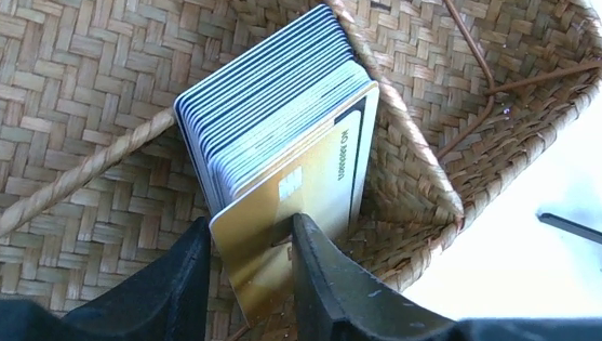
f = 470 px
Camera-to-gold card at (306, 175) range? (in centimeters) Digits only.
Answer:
13.0
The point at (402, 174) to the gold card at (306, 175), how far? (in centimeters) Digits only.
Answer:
3.8
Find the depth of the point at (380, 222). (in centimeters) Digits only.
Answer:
17.8
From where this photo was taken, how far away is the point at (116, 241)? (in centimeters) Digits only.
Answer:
15.1
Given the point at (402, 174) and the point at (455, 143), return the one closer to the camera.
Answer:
point at (402, 174)
